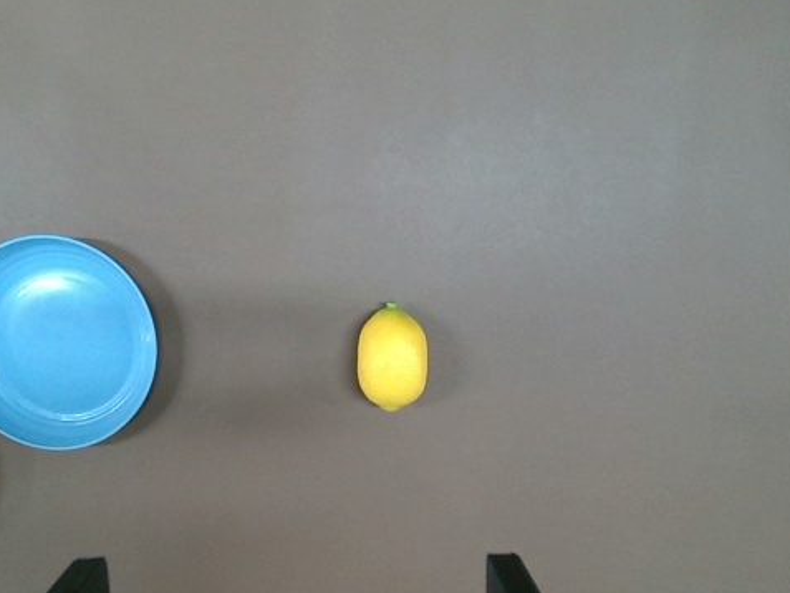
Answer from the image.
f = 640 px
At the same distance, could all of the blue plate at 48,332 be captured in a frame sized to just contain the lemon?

no

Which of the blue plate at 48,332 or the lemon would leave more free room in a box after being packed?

the lemon

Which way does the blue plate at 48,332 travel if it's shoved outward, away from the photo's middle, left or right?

left

